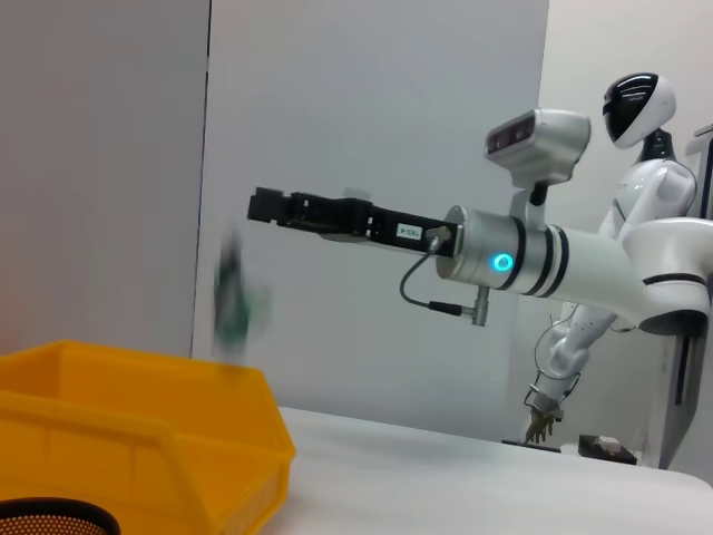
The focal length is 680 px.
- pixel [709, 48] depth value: 239cm
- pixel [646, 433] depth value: 217cm
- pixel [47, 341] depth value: 60cm
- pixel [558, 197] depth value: 253cm
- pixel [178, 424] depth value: 55cm
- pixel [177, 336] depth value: 84cm
